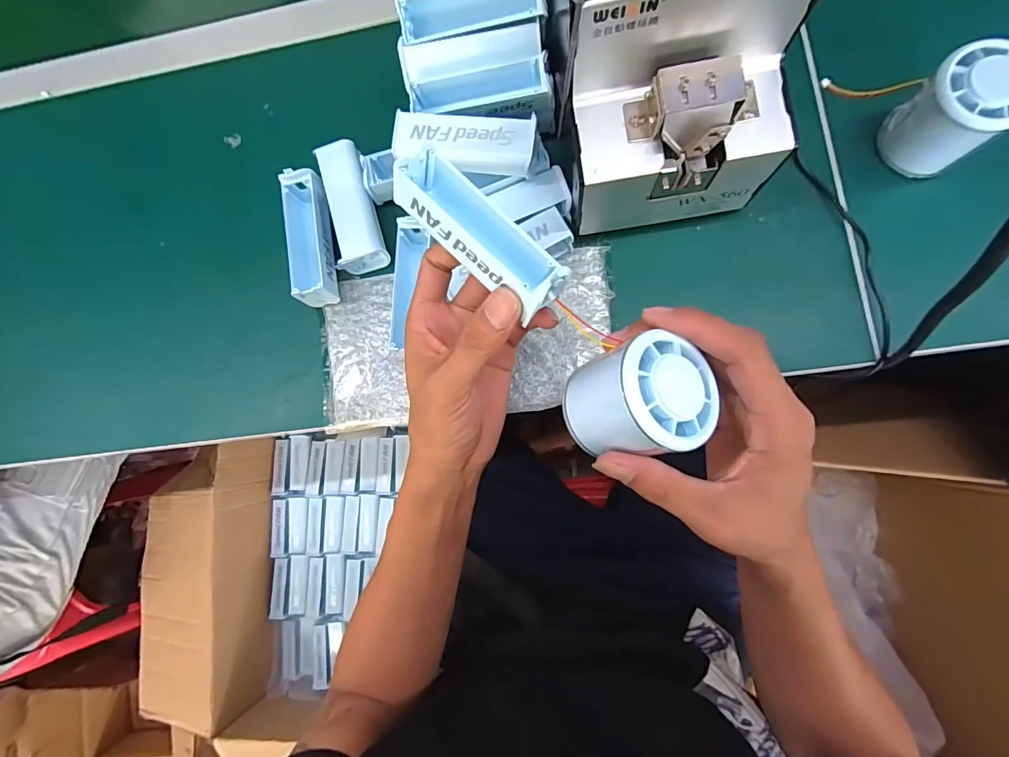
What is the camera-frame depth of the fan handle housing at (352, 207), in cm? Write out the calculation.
Edge pixels: (329, 143), (368, 273)
Physical size across the line of sight ≈ 10.9 cm
Size in pixels = √((368 − 329)² + (273 − 143)²) = 136 px
Focal length ≈ 430 px
Depth = focal length × physical size ÷ size in pixels = 430 × 10.9 ÷ 136 = 34.5 cm
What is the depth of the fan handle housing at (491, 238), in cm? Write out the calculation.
Edge pixels: (401, 160), (550, 303)
Physical size across the line of sight ≈ 10.7 cm
Size in pixels = √((550 − 401)² + (303 − 160)²) = 207 px
Depth = focal length × physical size ÷ size in pixels = 430 × 10.7 ÷ 207 = 22.2 cm
